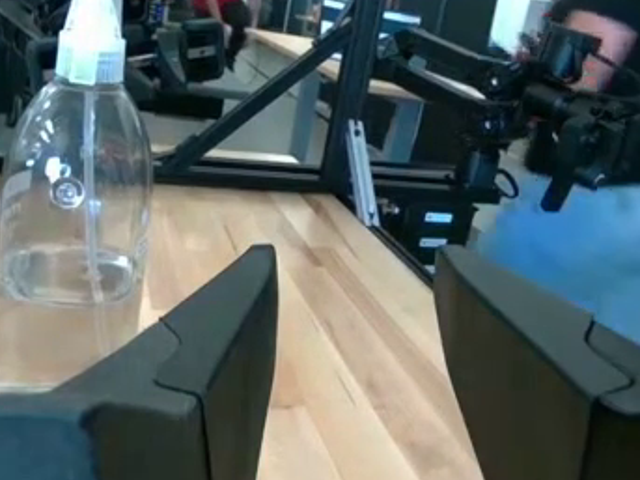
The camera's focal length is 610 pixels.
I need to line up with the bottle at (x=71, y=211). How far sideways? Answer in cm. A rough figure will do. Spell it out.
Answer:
Left by twelve centimetres
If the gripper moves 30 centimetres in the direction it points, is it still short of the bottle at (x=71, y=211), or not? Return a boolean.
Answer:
False
